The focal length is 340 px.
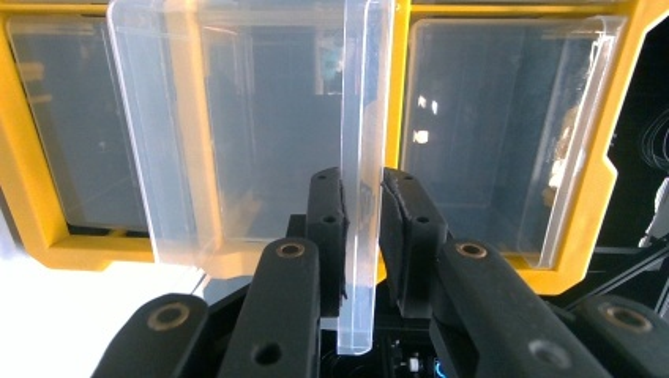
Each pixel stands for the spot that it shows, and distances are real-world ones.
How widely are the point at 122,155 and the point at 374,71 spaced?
152 mm

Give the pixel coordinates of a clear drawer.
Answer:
[261, 134]

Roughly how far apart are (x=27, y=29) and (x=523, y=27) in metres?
0.23

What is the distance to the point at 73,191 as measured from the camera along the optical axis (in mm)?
190

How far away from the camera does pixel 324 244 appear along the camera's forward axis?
0.258ft

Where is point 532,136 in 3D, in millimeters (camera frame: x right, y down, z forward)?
(100, -26, 171)

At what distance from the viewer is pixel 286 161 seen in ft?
0.58

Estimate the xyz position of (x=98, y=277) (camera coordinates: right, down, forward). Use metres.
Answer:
(-0.179, 0.068, 0.259)

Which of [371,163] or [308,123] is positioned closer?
[371,163]

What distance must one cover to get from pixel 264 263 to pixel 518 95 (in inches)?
6.11

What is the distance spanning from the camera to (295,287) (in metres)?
0.06

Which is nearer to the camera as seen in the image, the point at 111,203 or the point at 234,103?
the point at 234,103

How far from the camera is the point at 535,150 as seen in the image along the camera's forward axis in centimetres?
17.2

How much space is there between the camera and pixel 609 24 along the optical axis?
0.453 ft

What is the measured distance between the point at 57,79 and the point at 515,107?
22.6 cm

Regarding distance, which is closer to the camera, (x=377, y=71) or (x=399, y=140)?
(x=377, y=71)

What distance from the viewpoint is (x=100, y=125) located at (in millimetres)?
174

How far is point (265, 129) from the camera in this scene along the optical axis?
173mm
